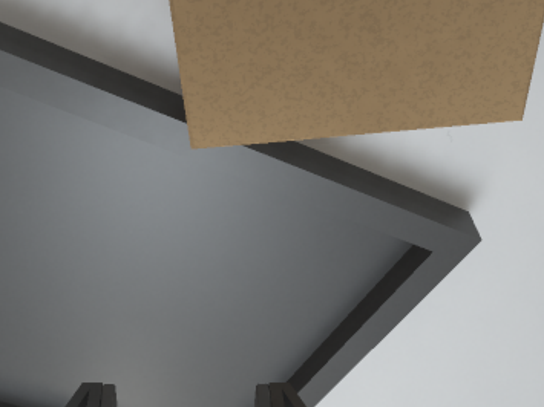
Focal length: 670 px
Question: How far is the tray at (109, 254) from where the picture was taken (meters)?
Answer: Around 0.169 meters.

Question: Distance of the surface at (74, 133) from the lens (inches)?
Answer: Around 5.7 inches.

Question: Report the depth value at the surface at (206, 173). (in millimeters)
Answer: Around 154 millimeters.

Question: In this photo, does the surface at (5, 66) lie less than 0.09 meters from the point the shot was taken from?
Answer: No.

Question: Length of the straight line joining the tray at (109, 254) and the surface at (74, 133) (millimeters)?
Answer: Around 38 millimeters.

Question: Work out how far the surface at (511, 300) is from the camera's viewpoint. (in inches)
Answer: Around 7.7 inches.

